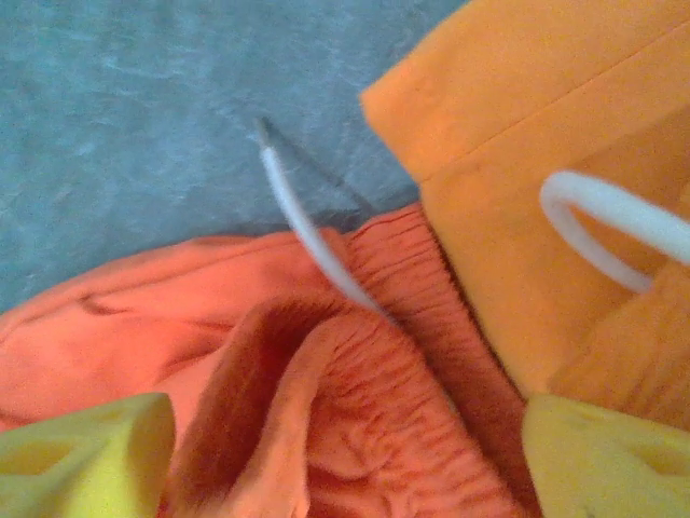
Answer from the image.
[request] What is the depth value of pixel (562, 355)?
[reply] Looking through the camera, pixel (562, 355) is about 4.9 inches away.
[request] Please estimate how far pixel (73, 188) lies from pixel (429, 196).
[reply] The estimated distance from pixel (429, 196) to pixel (73, 188) is 7.3 inches.
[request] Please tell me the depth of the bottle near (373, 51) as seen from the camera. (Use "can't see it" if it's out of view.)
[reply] can't see it
